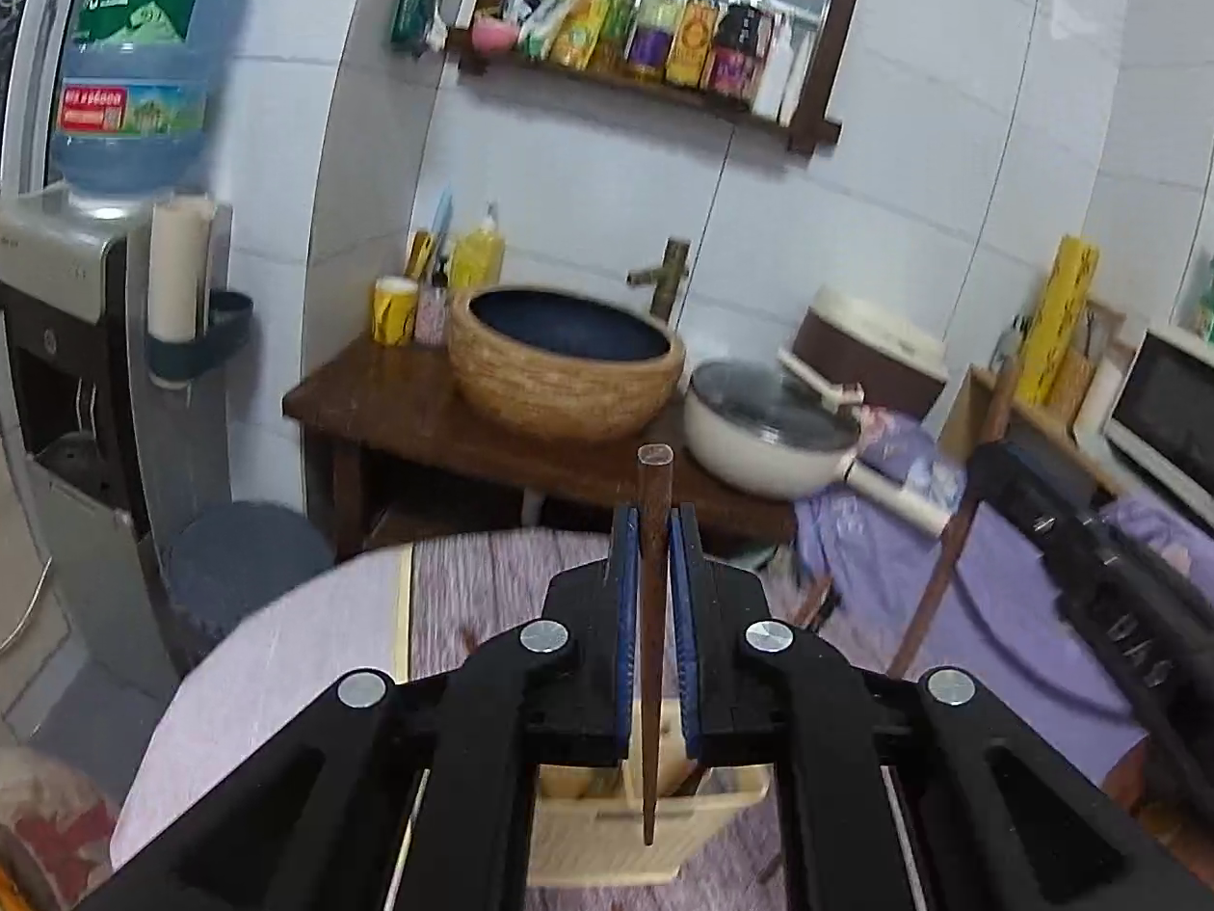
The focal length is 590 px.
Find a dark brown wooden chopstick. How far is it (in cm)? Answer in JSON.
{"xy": [652, 517], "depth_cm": 11.7}
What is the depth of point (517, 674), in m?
0.072
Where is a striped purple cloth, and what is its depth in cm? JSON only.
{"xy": [477, 594], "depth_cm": 53.6}
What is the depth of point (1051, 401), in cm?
106.0
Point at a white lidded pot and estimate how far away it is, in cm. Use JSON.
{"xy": [771, 430], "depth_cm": 81.6}
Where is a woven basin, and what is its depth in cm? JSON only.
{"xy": [566, 362], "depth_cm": 79.2}
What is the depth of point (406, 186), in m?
1.060
